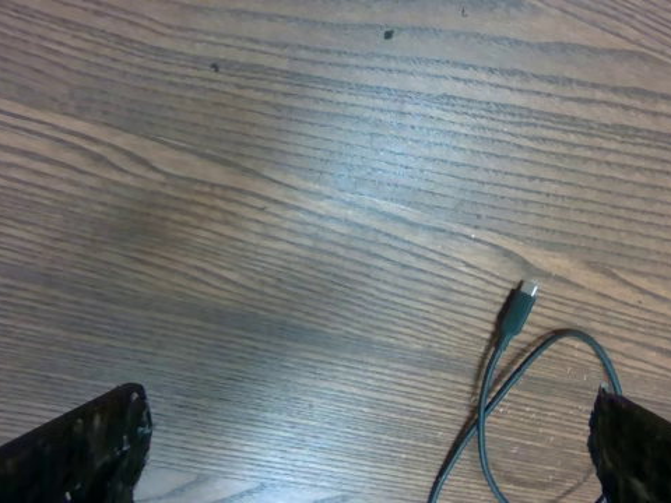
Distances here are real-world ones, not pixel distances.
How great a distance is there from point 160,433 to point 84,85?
17.0cm

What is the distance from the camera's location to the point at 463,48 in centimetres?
22.4

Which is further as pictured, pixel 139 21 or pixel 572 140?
pixel 572 140

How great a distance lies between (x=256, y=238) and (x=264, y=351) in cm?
5.9

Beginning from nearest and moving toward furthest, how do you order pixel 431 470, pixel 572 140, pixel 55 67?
pixel 55 67 → pixel 572 140 → pixel 431 470

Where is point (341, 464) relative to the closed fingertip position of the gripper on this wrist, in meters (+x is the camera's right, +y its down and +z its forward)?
(-0.004, 0.085, 0.158)

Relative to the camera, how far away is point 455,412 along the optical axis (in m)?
0.255

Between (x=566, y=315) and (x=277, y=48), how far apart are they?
21.2cm

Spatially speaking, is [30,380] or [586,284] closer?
[30,380]

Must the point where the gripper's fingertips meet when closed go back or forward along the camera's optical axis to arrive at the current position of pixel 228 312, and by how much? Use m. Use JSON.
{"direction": "forward", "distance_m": 0.138}

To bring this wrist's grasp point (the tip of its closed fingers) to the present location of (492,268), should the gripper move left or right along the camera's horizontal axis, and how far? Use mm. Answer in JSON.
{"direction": "right", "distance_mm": 79}

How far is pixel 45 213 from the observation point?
0.218 m

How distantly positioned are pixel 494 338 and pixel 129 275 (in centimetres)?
19.3

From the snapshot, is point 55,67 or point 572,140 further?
point 572,140

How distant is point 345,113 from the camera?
0.224 metres

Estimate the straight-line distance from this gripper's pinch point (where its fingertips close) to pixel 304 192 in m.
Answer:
0.149

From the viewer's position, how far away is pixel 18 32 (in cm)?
20.6

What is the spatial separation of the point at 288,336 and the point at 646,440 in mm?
183

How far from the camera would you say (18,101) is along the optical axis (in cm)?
21.0

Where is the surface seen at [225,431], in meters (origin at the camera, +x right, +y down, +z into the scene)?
(-0.057, 0.094, 0.242)

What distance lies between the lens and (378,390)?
24.8 centimetres

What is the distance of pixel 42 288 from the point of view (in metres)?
0.223

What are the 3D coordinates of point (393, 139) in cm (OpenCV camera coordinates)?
(3.0, -5.7, 22.8)

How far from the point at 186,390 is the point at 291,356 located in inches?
2.15

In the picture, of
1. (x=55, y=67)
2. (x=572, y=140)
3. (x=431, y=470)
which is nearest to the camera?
(x=55, y=67)

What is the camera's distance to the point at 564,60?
230mm

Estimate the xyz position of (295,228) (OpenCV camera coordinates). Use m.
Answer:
(-0.019, -0.012, 0.230)
